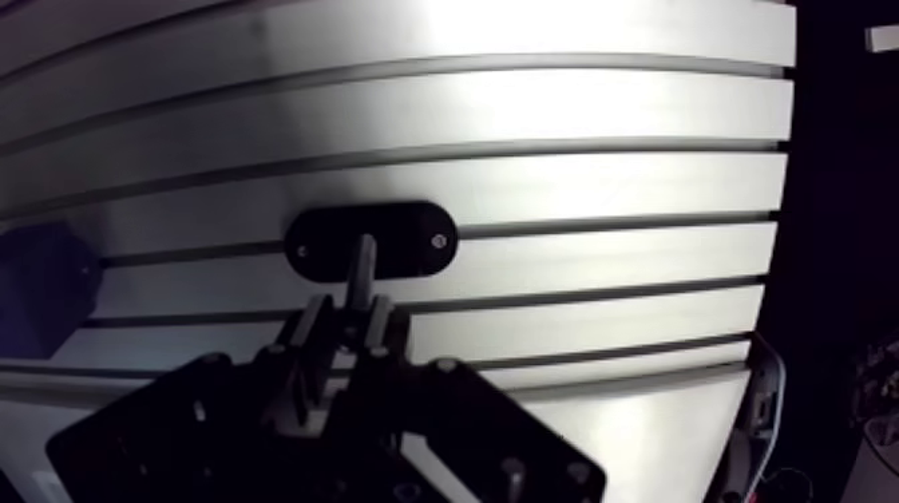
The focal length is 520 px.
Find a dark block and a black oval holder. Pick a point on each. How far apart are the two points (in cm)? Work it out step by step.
Dark block: at (51, 273), depth ≈ 27.6 cm
Black oval holder: at (414, 230), depth ≈ 29.6 cm
Difference across the image ≈ 25.3 cm
Depth difference = 29.6 - 27.6 = 2.0 cm
Total distance = sqrt(difference across the image^2 + depth difference^2) = sqrt(25.3^2 + 2.0^2) = 25.4 cm
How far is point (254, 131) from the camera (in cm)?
27.7
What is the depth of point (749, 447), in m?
0.39
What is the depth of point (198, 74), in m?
0.26
